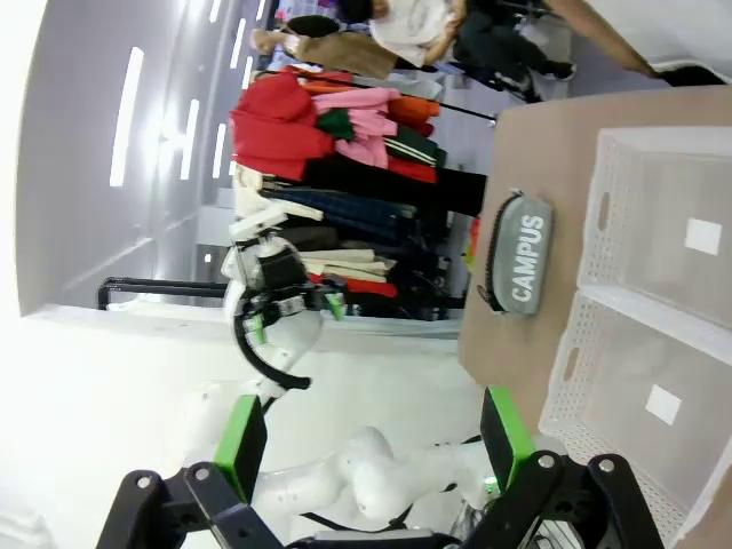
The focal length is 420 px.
Camera-to-point at x=252, y=260 range? Measure in meters. No need to be exact. Digits only. Answer: 0.6
At what distance from the camera does the point at x=558, y=221 appear? Measure in meters. No need to be exact. Digits only. Answer: 0.6
Measure the straight-line distance from the point at x=443, y=132 to the point at x=137, y=442. Measure in meters. No need to be exact. Digits only. Answer: 2.8
How far away from the viewer does the point at x=590, y=411 sit? Measure in meters. No need to be exact. Digits only. Answer: 0.5
Note to self: check how much farther the point at x=464, y=392 is from the camera than the point at x=137, y=442. Measure in meters. No need to be exact. Digits only. Answer: 0.4
